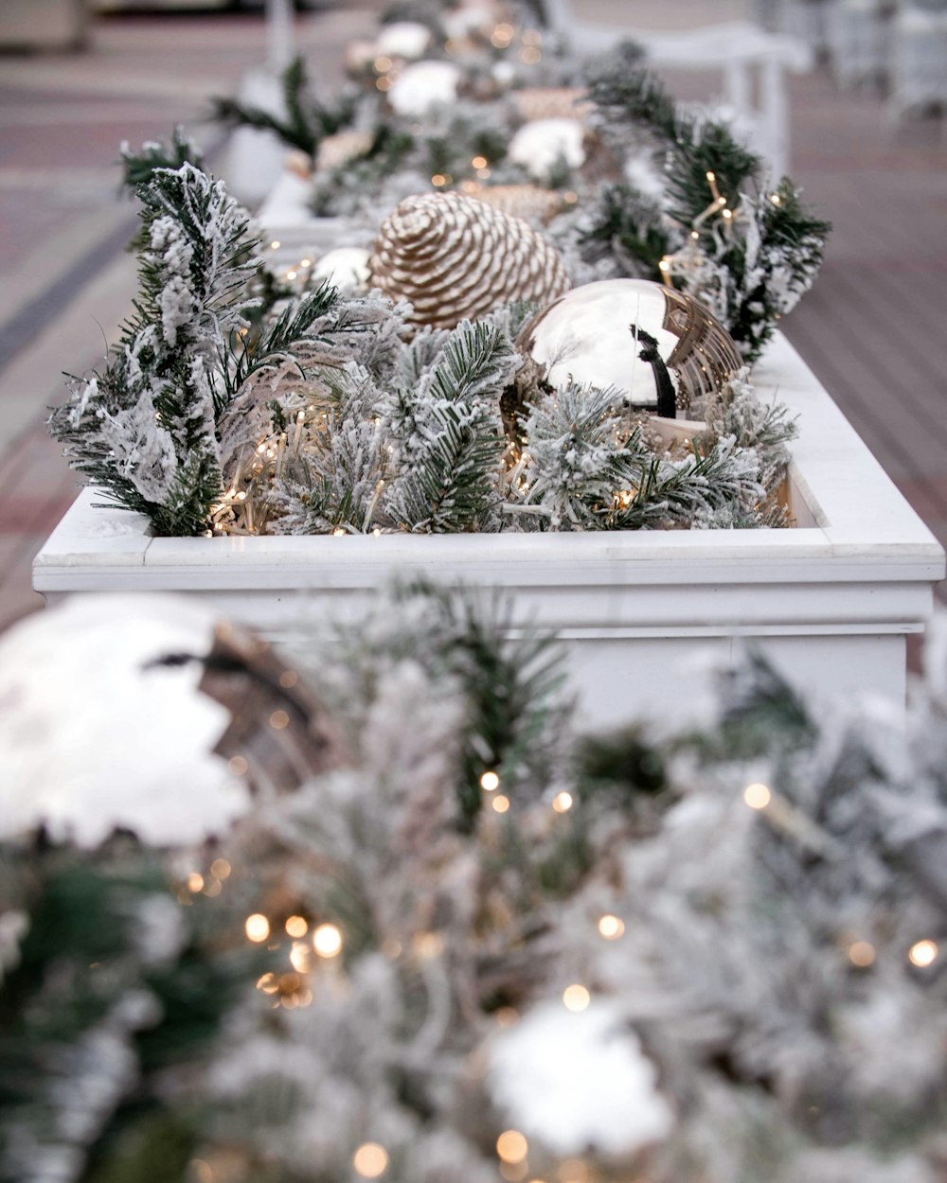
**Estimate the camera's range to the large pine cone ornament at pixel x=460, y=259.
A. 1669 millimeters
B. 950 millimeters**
A

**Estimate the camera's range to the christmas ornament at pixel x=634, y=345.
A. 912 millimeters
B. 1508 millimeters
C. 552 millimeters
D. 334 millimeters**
B

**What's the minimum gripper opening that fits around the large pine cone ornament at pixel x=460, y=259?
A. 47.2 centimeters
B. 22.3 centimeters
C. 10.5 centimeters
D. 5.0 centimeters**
C

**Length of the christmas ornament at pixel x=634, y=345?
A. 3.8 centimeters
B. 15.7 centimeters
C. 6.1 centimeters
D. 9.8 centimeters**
B

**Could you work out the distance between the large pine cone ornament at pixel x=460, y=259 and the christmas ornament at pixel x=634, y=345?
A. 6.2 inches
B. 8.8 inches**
B

